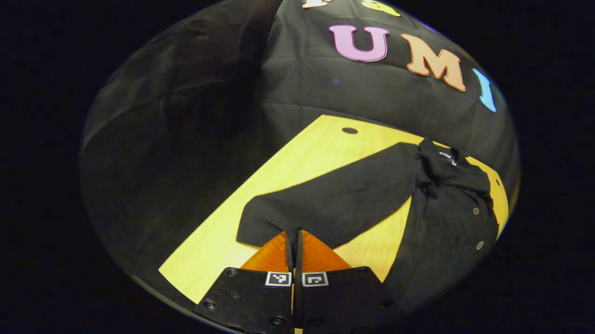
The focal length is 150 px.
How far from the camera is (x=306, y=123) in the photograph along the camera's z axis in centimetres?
79.3

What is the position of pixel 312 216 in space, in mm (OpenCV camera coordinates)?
(19, 70, 181)

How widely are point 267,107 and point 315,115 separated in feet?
1.007

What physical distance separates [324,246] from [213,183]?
0.573 meters

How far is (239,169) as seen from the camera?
733mm

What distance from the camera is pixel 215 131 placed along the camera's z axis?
0.492 metres

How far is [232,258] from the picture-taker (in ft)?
0.417

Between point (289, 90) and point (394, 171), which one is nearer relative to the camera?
point (394, 171)

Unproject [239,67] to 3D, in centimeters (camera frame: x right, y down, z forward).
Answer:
(-25.7, -51.1, 46.7)

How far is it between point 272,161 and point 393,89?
0.646 metres

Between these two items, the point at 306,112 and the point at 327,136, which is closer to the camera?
the point at 327,136

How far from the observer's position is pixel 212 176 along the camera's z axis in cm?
52.8

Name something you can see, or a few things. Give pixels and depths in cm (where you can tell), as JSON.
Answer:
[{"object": "counter", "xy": [302, 157], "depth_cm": 29.9}, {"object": "dark garment", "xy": [446, 218]}]

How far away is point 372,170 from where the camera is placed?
252 mm

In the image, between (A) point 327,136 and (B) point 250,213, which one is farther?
(A) point 327,136

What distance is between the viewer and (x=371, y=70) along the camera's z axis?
18.39 inches

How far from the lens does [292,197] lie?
209 mm

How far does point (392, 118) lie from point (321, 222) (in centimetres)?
66.5
